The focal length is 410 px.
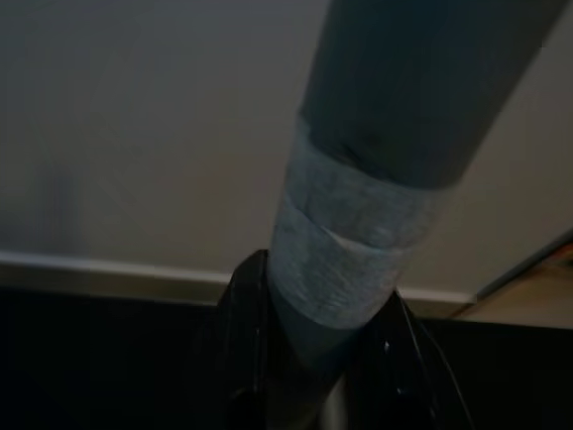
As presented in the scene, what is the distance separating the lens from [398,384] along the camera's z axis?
2.37 inches

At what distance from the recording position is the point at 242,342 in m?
0.06

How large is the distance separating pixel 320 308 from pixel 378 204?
2.1 cm

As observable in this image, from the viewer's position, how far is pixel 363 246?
59mm

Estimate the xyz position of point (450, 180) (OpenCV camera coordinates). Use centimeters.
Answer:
(2.3, -0.5, 5.8)

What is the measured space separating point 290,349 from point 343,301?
0.02 meters

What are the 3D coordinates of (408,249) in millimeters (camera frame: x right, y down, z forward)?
(18, 5, 61)

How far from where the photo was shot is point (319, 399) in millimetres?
83

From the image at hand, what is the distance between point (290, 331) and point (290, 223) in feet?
0.07

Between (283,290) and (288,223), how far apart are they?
0.01 metres

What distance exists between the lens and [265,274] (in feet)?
0.25

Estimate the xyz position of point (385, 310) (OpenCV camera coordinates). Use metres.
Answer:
(0.017, 0.017, 0.071)

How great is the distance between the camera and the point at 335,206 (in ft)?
0.19

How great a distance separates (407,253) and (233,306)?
0.03 meters

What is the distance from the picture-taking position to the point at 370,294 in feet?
0.21

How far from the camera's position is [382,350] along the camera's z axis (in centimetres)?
6.5

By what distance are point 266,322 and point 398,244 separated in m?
0.03

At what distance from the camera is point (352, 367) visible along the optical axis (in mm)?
75
